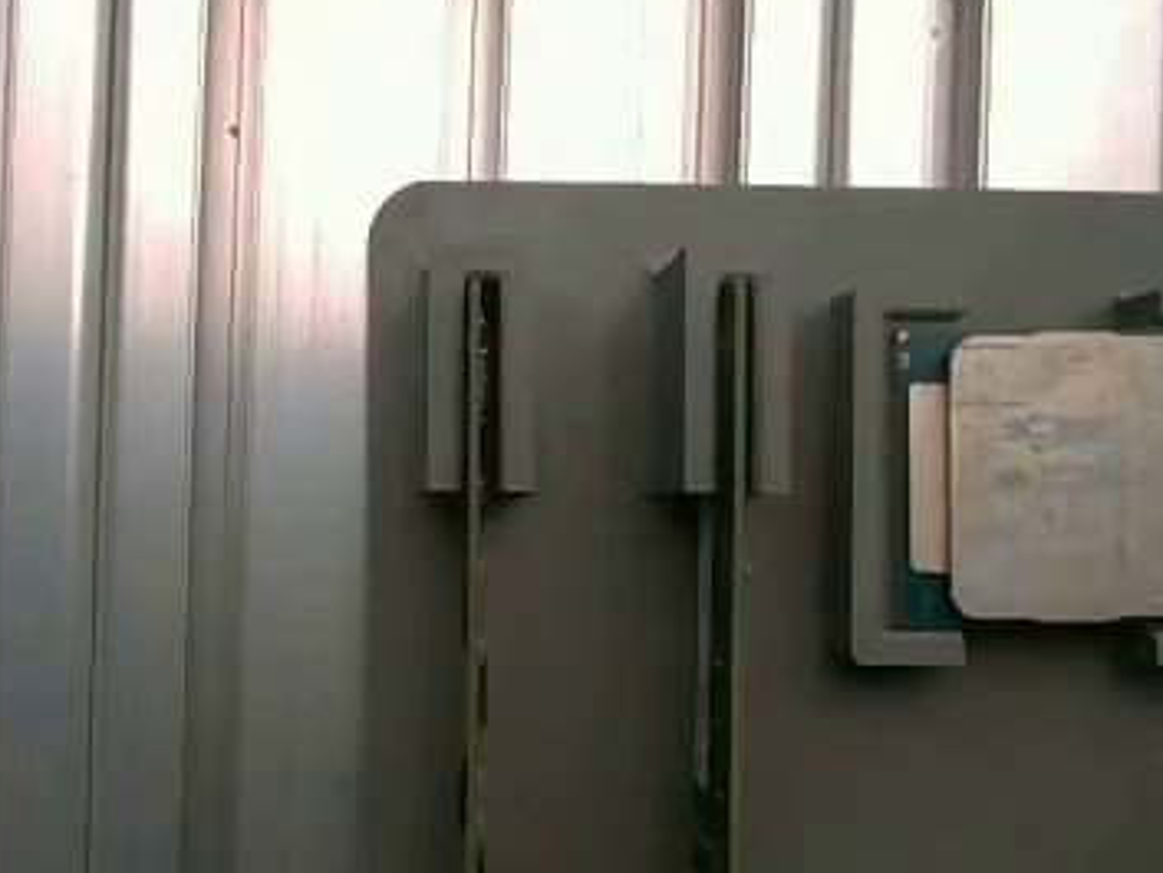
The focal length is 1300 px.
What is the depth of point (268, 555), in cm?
21.0
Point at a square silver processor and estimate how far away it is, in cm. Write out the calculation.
Position in the image: (1075, 426)
Edge pixels: (1077, 334), (1077, 620)
Apparent size = 620 - 334 = 286 px
Real size ≈ 4.3 cm
Depth = focal length × real size / apparent size = 1300 × 4.3 / 286 = 19.5 cm
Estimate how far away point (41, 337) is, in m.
0.211
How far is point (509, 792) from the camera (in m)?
0.205
